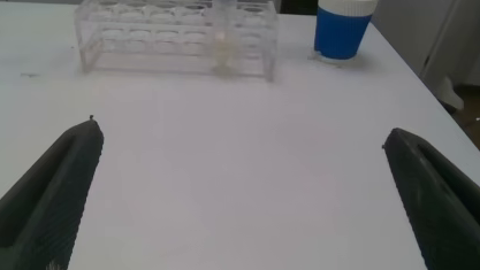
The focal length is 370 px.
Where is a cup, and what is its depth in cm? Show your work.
Pixel: (347, 5)
Edge pixels: (317, 19), (368, 24)
Size in the image = sqrt((368 - 317)**2 + (24 - 19)**2) = 51 px
Physical size ~ 6.4 cm
Distance from the camera = focal length * physical size / size in the image = 370 * 6.4 / 51 = 46.4 cm
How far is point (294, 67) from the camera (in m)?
0.497
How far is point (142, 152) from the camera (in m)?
0.349
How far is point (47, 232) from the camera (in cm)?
8.7
